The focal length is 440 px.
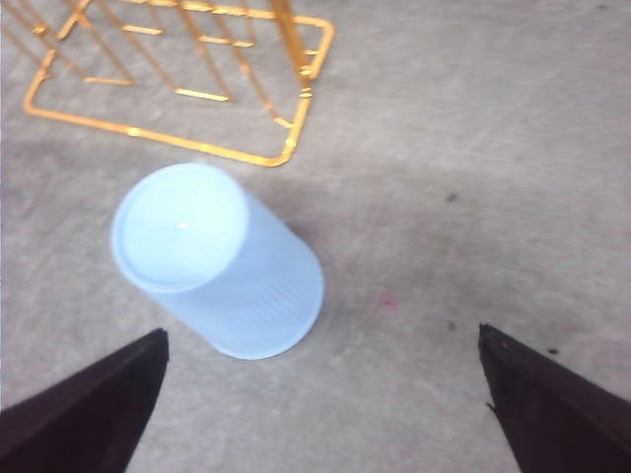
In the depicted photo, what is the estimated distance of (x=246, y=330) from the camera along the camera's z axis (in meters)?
0.219

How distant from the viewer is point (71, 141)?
0.341 metres

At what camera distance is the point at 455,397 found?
0.239 m

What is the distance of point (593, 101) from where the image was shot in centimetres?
28.9

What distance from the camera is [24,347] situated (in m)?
0.286

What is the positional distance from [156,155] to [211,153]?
43mm

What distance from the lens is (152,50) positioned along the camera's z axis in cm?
36.2

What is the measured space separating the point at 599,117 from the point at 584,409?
264 millimetres

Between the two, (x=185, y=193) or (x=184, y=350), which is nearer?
(x=185, y=193)

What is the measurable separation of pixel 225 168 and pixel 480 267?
18.1cm

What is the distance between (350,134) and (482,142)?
8.7cm

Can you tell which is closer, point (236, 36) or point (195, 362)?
point (195, 362)

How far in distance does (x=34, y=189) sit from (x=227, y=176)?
0.226 meters

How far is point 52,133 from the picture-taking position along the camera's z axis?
13.63 inches

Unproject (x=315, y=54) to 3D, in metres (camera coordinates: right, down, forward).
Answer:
(-0.007, -0.135, 0.334)

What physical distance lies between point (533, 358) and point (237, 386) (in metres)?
0.193

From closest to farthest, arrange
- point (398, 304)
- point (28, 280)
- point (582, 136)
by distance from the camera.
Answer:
point (398, 304) → point (582, 136) → point (28, 280)

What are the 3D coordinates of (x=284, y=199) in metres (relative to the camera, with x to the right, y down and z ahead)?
(-0.026, -0.024, 0.297)

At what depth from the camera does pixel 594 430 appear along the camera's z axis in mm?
77

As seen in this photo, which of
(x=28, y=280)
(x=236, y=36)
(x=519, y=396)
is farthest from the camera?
(x=236, y=36)

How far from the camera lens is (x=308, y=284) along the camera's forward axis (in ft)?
0.814

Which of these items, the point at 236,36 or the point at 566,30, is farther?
the point at 236,36

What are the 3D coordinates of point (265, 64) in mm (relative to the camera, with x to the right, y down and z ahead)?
(-44, -130, 340)
